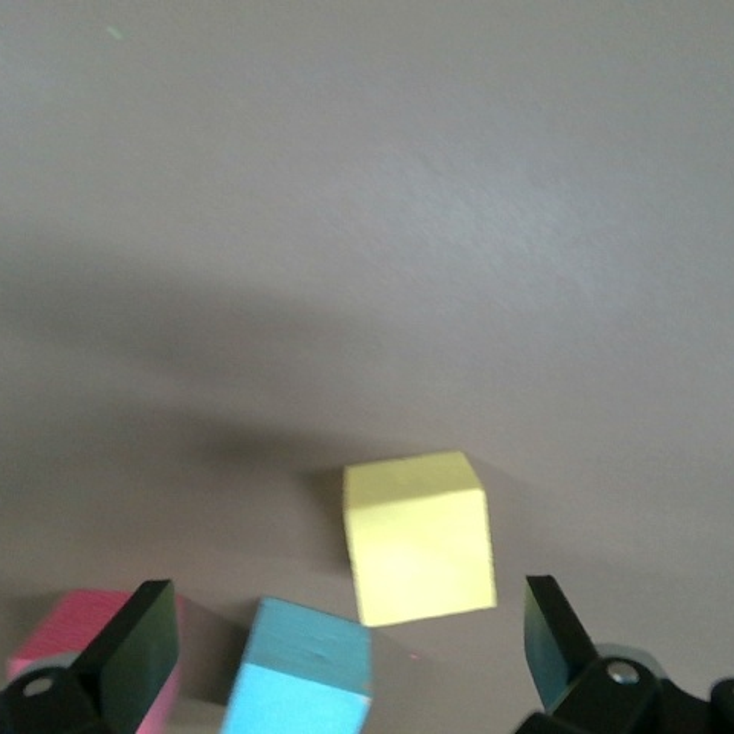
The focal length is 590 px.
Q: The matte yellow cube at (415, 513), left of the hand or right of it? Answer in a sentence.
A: Measured against the claw, the matte yellow cube at (415, 513) lies right.
